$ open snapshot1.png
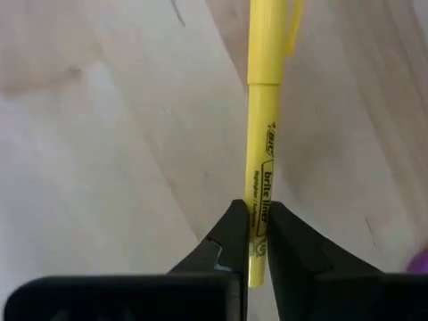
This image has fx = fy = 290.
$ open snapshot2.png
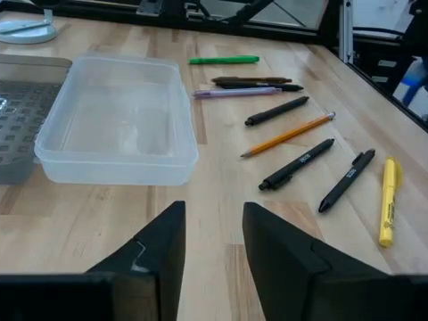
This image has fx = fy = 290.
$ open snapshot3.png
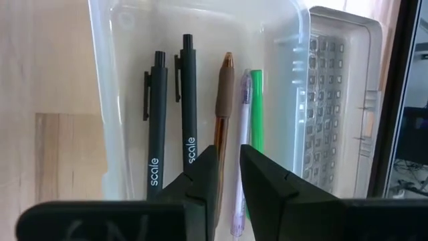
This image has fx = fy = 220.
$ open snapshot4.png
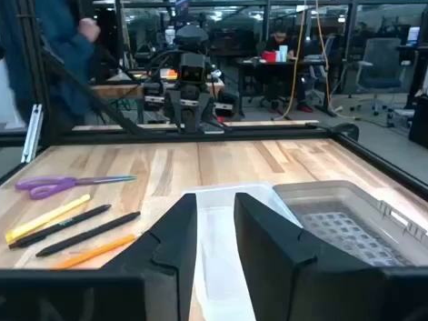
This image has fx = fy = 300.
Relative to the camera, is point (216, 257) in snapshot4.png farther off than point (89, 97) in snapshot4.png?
Nope
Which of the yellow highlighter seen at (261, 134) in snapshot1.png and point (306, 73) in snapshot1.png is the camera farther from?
Point (306, 73) in snapshot1.png
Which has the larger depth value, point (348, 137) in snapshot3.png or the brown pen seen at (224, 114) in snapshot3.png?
Point (348, 137) in snapshot3.png
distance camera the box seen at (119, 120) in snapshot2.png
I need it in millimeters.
336 millimeters
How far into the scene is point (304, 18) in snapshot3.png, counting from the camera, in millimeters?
151 millimeters
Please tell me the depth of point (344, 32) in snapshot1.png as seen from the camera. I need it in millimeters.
124 millimeters
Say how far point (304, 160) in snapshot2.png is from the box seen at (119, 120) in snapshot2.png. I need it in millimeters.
218 millimeters
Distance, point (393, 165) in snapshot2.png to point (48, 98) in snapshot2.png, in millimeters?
413 millimeters
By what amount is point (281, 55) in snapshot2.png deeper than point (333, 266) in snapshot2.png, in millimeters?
566 millimeters
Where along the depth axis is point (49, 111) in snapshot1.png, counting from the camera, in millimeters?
123 millimeters
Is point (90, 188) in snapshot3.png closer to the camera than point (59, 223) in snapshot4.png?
Yep
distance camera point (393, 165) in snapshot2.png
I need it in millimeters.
336 millimeters
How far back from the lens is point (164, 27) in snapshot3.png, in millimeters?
137 millimeters
